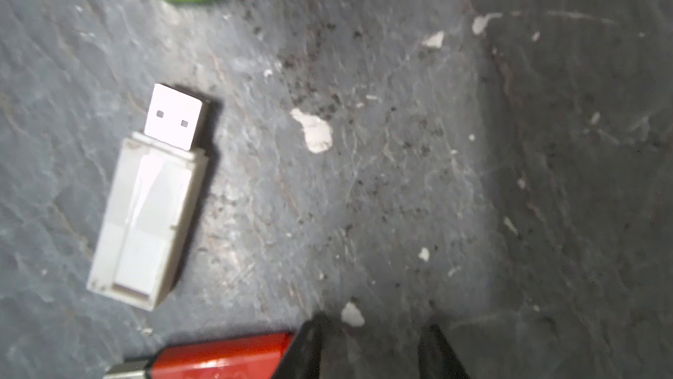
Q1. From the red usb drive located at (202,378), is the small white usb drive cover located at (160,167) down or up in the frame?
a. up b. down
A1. a

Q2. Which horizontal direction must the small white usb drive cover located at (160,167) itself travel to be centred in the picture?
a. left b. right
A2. b

